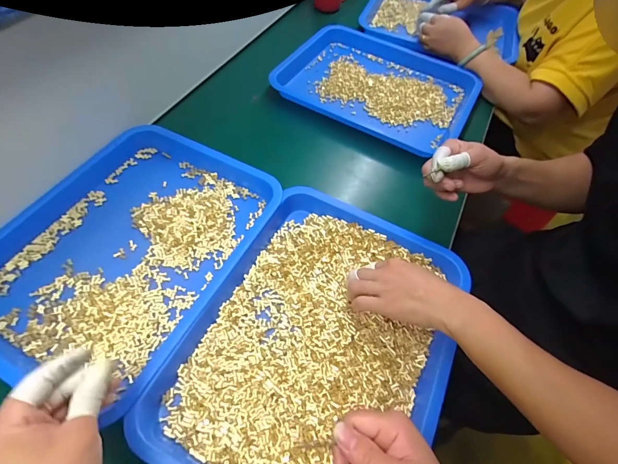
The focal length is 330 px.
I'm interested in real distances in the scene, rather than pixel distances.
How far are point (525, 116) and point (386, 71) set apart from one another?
30.6 centimetres

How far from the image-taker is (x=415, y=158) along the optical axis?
0.606m

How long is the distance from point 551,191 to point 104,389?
58.2 cm

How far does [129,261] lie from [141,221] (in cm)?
6.5

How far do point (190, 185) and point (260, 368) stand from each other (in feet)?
1.007

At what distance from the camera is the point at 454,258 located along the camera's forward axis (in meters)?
0.470

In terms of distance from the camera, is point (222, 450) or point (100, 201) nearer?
point (222, 450)

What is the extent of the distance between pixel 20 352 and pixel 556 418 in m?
0.554

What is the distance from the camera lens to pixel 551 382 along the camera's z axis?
29.4 cm

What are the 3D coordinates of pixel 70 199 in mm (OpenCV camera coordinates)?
(-358, -48, 502)

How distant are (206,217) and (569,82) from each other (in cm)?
70.3

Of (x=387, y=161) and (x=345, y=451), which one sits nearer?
(x=345, y=451)

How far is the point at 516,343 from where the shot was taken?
316 mm

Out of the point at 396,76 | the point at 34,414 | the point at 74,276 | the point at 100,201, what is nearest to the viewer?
the point at 34,414

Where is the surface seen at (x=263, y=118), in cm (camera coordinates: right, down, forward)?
(-9.7, -24.4, 72.0)

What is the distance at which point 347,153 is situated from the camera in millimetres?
700

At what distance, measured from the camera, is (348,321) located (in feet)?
1.434

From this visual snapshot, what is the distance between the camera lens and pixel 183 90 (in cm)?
65.7

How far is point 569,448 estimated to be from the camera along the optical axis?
0.904ft

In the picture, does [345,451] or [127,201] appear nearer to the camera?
[345,451]

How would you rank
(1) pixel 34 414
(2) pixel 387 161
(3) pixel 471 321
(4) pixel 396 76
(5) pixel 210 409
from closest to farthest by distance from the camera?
(1) pixel 34 414
(3) pixel 471 321
(5) pixel 210 409
(2) pixel 387 161
(4) pixel 396 76

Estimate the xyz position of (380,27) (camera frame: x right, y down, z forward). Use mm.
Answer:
(181, -514, 843)

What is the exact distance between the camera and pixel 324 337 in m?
0.420
